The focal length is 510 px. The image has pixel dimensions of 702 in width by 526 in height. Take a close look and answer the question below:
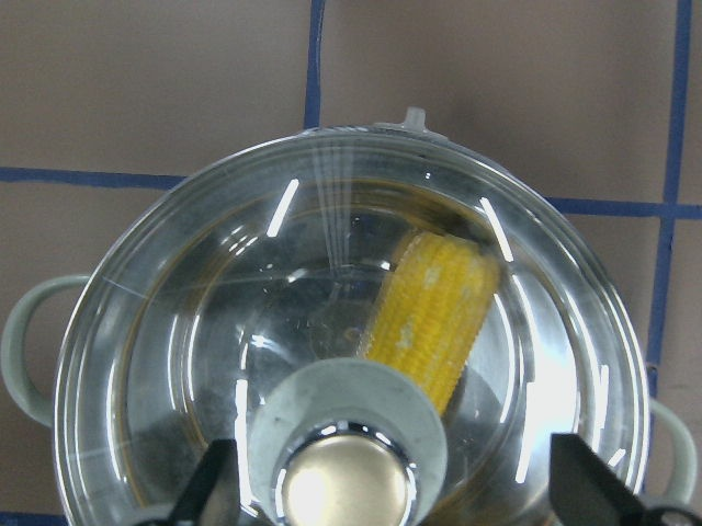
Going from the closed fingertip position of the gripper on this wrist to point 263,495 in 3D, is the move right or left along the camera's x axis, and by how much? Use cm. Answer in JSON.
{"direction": "left", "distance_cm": 4.1}

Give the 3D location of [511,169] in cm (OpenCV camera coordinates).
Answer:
(10.4, -6.2, 33.6)

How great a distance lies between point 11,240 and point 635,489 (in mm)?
385

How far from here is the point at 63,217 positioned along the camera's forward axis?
339mm

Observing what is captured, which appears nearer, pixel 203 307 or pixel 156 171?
pixel 203 307

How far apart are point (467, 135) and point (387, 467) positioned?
24.4 cm

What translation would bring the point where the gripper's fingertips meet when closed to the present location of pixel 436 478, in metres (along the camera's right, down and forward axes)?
(0.016, 0.016, 0.014)

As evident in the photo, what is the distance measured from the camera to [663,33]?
13.02 inches

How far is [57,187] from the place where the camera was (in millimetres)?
338

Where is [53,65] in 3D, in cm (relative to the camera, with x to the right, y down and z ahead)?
(-19.7, -13.0, 33.3)

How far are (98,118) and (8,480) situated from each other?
255 mm

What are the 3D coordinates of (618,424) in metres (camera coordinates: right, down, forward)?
(0.110, 0.067, 0.212)

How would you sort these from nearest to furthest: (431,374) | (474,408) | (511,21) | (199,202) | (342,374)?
(342,374) → (199,202) → (431,374) → (474,408) → (511,21)

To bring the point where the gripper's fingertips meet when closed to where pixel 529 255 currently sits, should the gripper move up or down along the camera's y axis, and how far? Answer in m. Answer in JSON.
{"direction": "up", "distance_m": 0.061}

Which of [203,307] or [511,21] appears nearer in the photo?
[203,307]

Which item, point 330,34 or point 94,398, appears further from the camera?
point 330,34

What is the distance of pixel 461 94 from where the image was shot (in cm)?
33.3

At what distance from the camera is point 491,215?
0.21 metres

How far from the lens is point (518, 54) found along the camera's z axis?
332 millimetres

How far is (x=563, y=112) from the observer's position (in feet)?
1.09

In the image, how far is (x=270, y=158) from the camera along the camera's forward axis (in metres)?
0.20

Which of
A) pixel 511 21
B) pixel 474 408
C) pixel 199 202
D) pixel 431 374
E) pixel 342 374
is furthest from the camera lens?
pixel 511 21

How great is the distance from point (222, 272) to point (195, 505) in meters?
0.16

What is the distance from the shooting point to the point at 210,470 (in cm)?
12.5

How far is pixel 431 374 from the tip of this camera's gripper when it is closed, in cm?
8.8

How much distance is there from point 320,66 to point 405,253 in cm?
15.1

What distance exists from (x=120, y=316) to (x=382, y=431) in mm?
123
